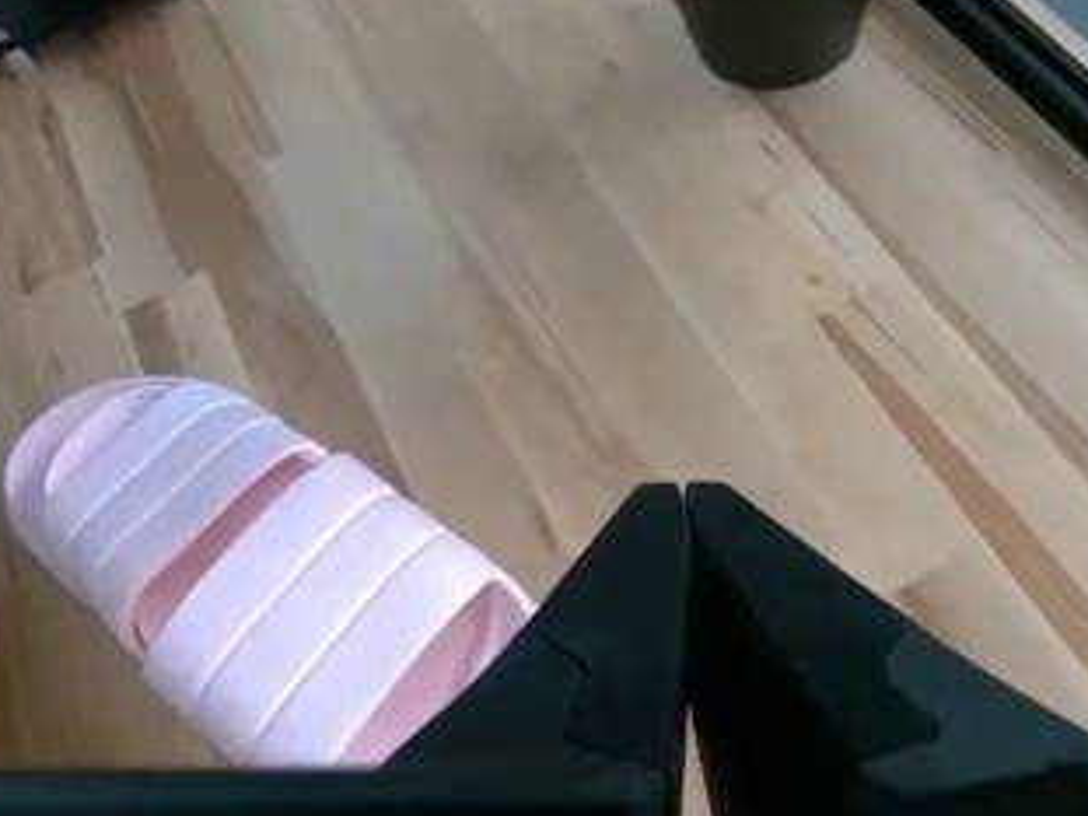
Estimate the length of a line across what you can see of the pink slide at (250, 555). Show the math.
Real span: about 9.0 cm
Edges: (147, 674), (338, 455)
Span in the image = sqrt((338 - 147)^2 + (674 - 455)^2) = 291 px
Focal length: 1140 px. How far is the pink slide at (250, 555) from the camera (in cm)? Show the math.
Distance from the camera = focal length * real span / span in the image = 1140 * 9.0 / 291 = 35.3 cm
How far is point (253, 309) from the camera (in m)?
0.540
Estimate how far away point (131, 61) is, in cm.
65.8
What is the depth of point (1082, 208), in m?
0.489
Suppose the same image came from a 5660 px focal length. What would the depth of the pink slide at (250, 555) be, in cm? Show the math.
Distance from the camera = focal length * real span / span in the image = 5660 * 9.0 / 291 = 175.1 cm
